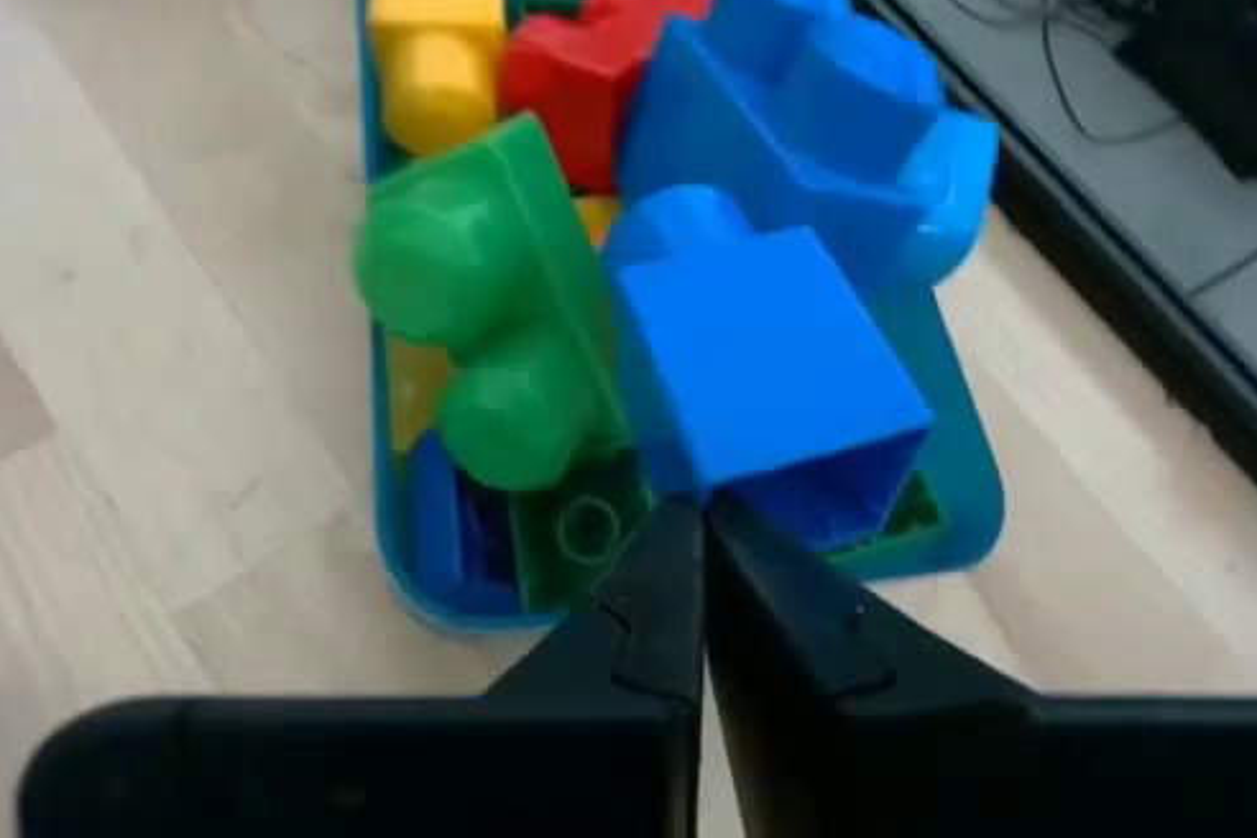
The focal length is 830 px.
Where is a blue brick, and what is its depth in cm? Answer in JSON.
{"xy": [795, 113], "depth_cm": 14.8}
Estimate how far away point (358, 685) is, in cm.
18.2
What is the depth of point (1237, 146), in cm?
188.8
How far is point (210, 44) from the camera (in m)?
0.244
